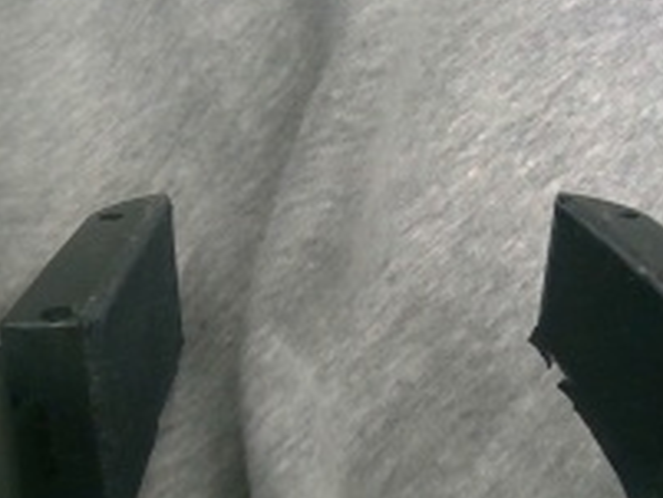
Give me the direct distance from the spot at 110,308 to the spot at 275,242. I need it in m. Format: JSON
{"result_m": 0.045}

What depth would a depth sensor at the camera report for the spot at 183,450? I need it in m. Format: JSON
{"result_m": 0.102}

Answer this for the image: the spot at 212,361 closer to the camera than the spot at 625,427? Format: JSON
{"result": false}

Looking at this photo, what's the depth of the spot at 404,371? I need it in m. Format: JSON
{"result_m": 0.113}

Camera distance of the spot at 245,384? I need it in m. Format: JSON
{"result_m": 0.107}

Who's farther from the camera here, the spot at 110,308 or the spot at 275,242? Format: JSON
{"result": "spot at 275,242"}

